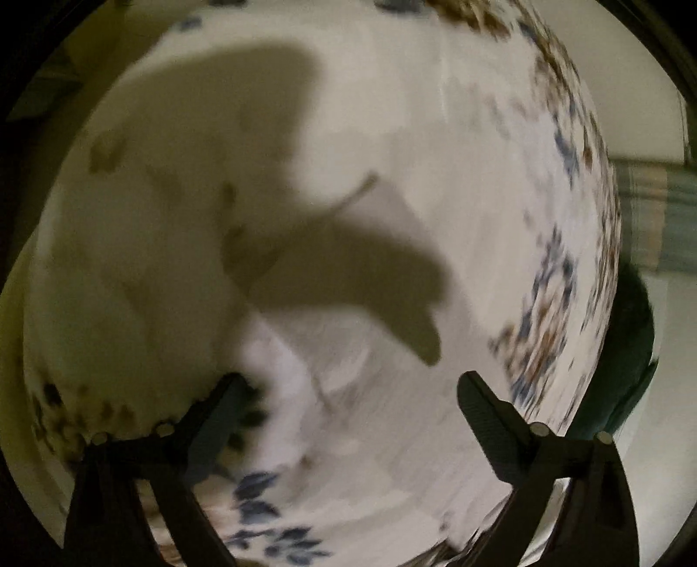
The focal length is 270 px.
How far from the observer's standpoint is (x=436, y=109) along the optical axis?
91 mm

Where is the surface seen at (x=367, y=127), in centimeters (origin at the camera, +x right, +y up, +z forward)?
(0.6, 5.9, 8.1)

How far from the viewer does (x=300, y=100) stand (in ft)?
0.230

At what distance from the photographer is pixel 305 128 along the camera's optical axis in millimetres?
73

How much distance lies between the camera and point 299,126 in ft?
0.237

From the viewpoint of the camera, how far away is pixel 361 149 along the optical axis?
8.3 cm

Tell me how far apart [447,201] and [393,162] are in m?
0.029

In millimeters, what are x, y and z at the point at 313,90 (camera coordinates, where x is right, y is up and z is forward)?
(-12, 69, 71)

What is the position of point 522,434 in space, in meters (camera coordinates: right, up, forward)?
(0.055, -0.044, 0.063)

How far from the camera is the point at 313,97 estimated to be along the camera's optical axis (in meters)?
0.071

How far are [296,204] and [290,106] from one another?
1.35 inches

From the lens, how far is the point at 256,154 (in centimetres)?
6.9

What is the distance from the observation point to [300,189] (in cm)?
7.7

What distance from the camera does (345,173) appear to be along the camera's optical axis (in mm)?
82
